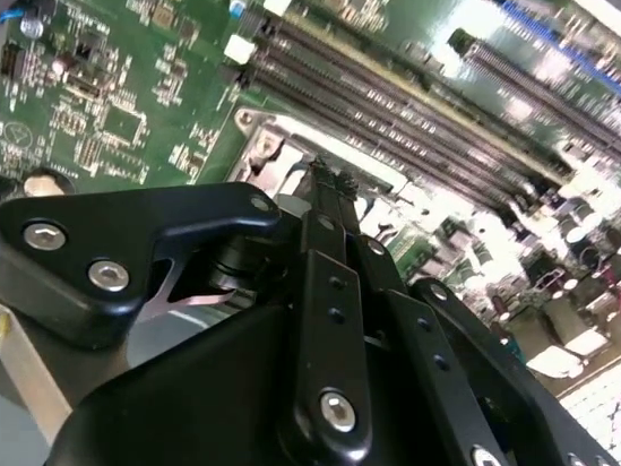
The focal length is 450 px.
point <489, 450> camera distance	69mm.
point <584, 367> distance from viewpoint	238mm.
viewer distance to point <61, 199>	80mm.
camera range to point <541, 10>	115mm.
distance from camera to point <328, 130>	189mm.
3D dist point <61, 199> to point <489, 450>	83mm.
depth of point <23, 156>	197mm.
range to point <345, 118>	184mm.
